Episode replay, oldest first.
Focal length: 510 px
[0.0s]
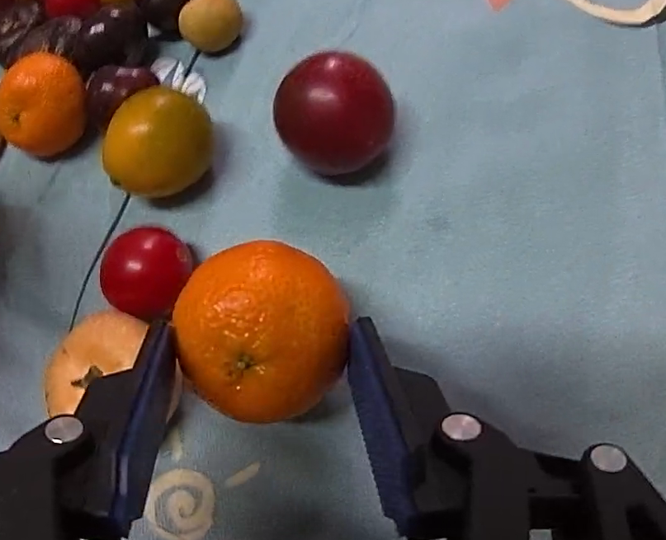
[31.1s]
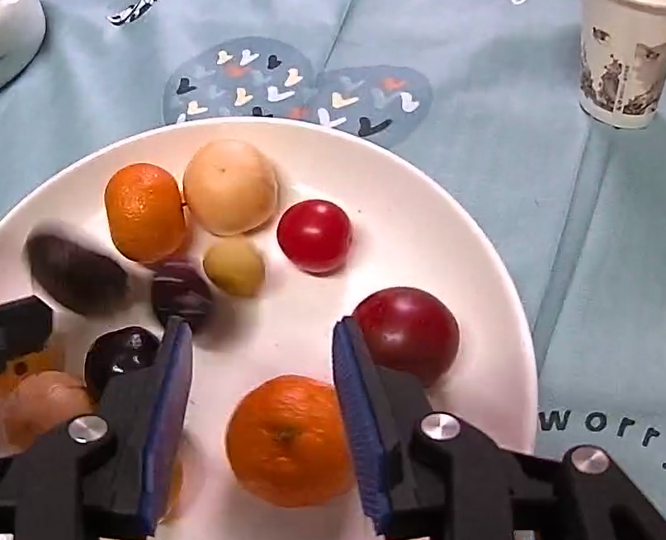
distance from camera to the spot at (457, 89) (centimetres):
28.1
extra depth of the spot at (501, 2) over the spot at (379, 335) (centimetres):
15.2
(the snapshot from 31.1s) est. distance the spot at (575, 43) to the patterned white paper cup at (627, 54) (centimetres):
8.1
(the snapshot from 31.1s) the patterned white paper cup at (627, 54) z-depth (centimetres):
22.2
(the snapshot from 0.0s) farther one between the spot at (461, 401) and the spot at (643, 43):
spot at (643, 43)
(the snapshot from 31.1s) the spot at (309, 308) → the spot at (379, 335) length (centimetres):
5.0
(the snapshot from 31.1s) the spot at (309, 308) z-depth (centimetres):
21.4
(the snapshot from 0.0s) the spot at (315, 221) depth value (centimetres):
16.9
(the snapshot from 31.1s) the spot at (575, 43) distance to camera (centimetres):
29.3
